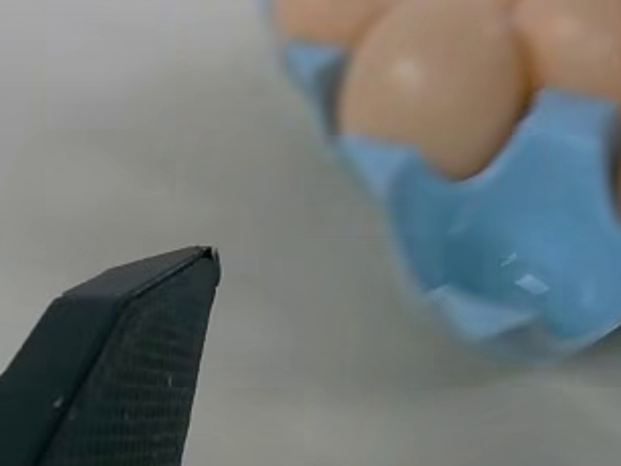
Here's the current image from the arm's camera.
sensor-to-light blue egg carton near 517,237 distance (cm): 16
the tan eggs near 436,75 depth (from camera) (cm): 17
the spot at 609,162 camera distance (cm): 16
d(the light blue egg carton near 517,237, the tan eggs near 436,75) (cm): 4
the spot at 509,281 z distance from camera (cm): 16
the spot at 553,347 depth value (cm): 15
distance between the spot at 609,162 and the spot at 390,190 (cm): 5
